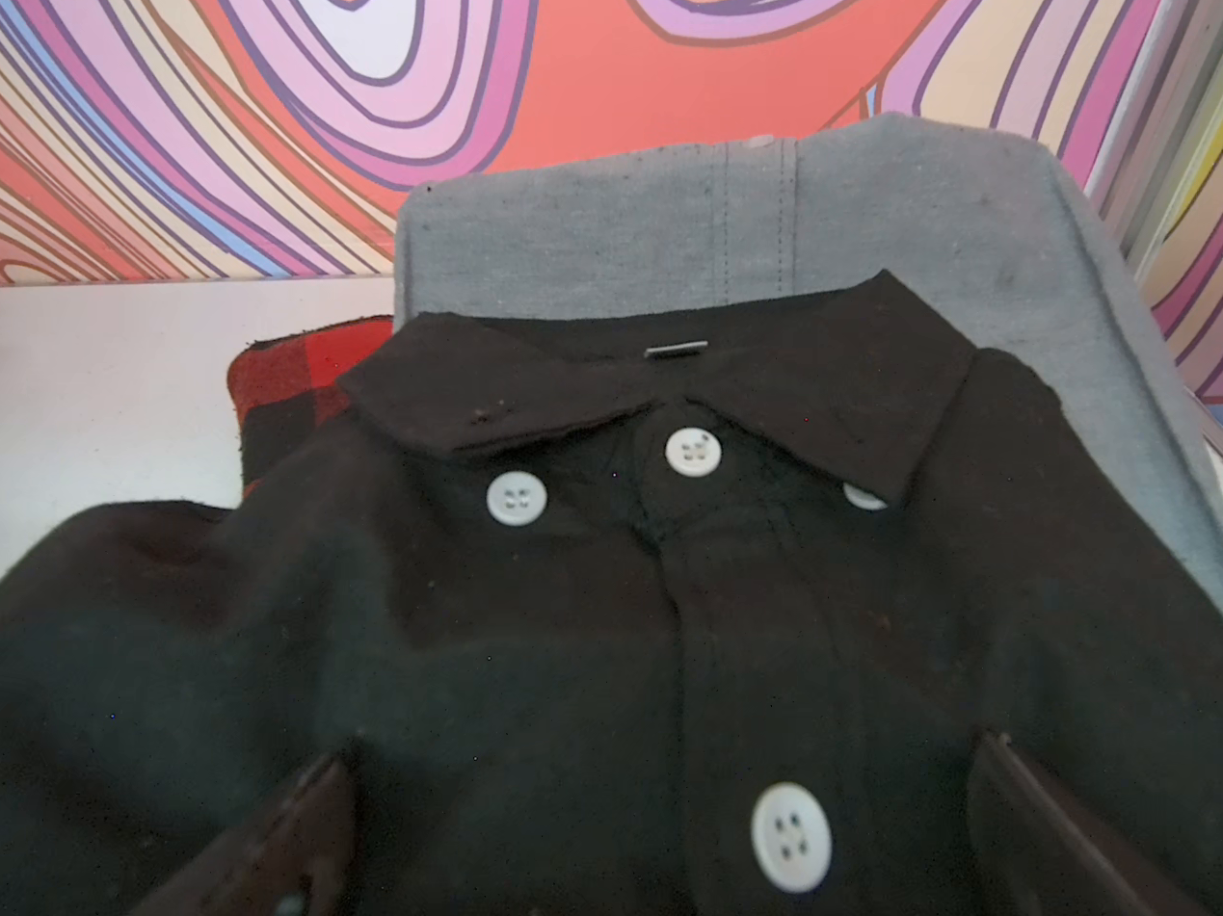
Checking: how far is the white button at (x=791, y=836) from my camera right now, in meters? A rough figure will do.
Approximately 0.09 meters.
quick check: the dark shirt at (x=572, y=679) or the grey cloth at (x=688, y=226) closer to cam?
I'd say the dark shirt.
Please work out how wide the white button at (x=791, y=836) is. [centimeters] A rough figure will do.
Around 1 centimeter across.
